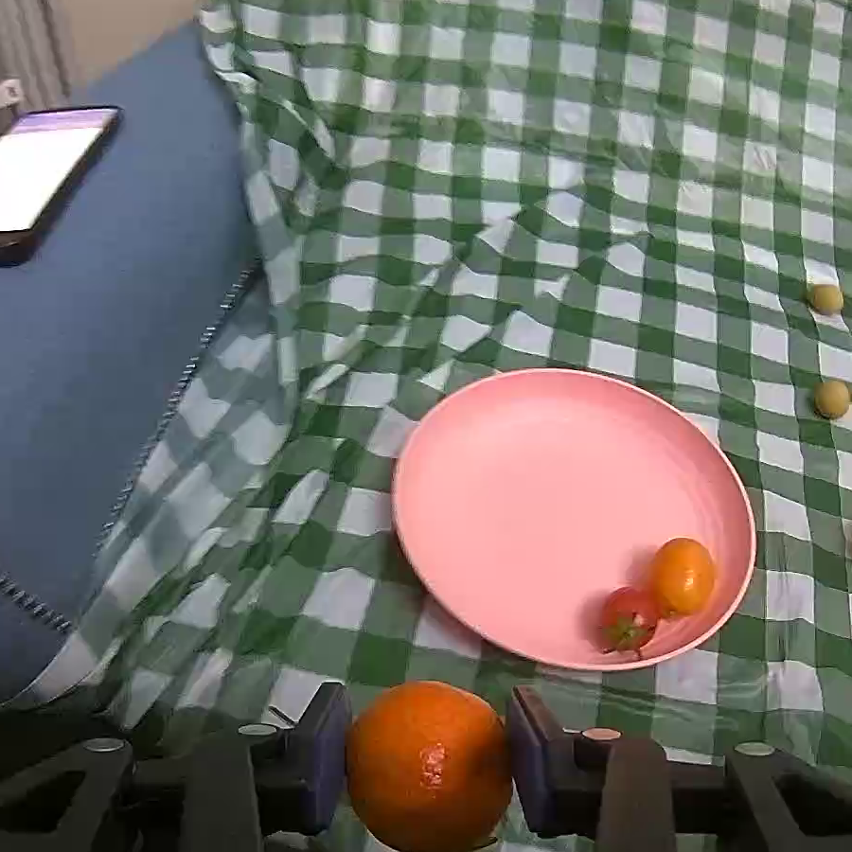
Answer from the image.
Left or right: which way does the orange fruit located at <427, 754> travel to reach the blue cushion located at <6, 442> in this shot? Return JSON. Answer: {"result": "left"}
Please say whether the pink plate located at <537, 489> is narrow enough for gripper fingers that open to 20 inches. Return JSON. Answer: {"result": true}
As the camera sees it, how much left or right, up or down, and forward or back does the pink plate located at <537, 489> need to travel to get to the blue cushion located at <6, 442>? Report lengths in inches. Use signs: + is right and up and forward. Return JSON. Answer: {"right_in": -9.3, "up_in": 0.5, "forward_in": -5.6}
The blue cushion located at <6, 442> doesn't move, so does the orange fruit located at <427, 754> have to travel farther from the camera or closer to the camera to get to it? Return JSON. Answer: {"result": "farther"}
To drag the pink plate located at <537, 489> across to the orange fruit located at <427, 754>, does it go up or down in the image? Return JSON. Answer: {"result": "down"}
